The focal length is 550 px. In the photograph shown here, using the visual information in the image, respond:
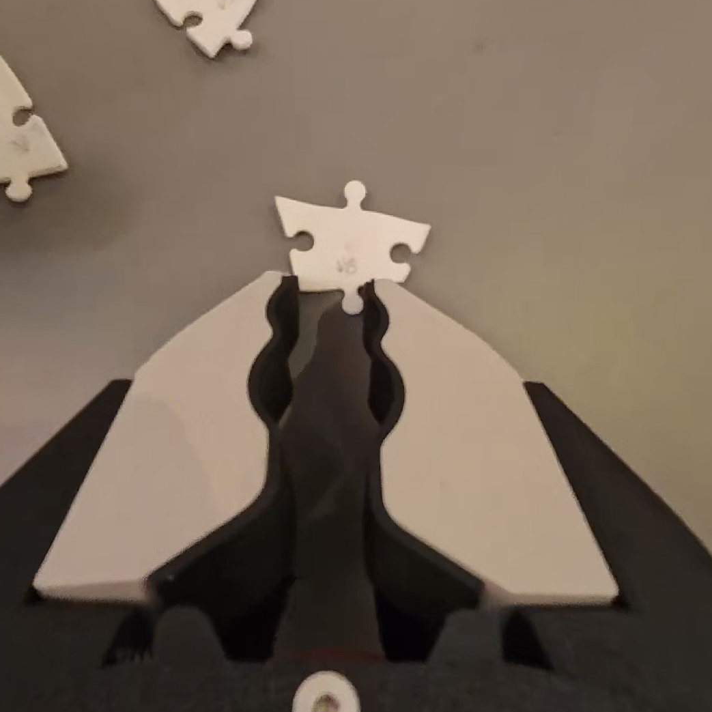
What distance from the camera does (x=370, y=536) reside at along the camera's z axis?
3.01 inches

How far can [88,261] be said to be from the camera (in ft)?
0.461

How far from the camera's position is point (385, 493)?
0.075m

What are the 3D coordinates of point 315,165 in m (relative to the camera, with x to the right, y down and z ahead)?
(-0.011, -0.053, 0.148)

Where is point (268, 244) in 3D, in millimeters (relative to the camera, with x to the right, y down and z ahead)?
(-24, -30, 145)

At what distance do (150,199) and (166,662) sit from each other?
120 millimetres

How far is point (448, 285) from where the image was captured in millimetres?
148

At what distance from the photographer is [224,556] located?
6.7 centimetres

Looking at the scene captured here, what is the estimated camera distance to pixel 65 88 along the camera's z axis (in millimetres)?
145

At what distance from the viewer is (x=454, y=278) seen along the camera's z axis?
14.8cm

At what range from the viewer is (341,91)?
0.151 meters

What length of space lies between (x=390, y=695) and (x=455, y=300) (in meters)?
0.109

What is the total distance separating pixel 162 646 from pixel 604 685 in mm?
45

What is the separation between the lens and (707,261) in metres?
0.154

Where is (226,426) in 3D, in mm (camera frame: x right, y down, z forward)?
(-20, 11, 84)
